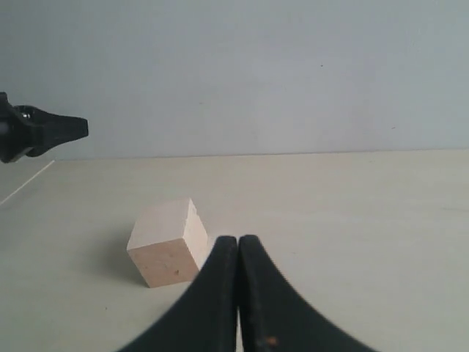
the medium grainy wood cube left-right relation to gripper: left
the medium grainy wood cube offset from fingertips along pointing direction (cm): 29.1
